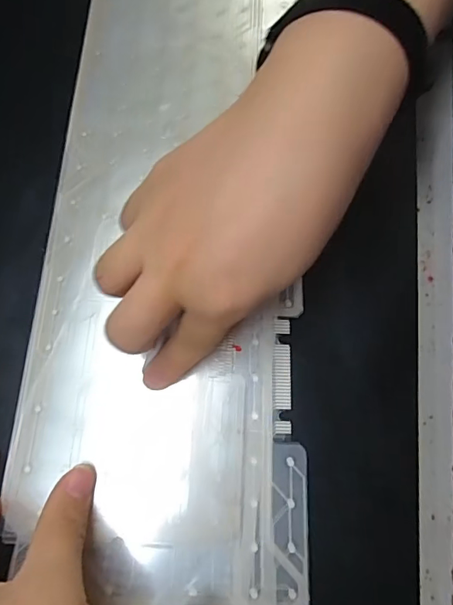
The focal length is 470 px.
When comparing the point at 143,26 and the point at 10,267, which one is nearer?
the point at 143,26

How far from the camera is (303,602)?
0.754 ft

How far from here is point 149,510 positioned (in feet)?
0.773

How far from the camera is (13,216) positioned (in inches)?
33.96

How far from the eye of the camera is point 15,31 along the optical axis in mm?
452

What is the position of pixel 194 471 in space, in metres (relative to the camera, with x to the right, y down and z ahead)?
(-0.015, 0.081, 0.238)

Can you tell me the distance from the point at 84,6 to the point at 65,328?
345 mm

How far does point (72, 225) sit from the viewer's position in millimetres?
266

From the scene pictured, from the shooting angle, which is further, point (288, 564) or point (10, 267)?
point (10, 267)

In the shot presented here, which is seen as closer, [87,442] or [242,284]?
[242,284]

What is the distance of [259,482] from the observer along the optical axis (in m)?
0.240

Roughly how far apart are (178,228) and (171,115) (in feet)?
0.435

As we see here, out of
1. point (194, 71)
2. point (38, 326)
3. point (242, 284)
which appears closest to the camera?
point (242, 284)

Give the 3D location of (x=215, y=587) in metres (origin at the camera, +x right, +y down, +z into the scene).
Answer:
(-0.005, 0.130, 0.231)

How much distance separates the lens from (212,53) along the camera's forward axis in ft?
0.971

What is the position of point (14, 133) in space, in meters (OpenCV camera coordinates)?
(-0.265, -0.212, 0.570)

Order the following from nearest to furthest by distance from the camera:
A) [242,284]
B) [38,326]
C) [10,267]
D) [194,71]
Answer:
[242,284] < [38,326] < [194,71] < [10,267]

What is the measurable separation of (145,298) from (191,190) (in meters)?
0.048

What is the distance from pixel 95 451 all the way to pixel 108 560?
0.049 m

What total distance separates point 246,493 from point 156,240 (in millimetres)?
133

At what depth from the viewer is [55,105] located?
54.1 centimetres

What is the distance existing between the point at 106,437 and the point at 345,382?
0.126 metres

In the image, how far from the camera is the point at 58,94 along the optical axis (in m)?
0.528
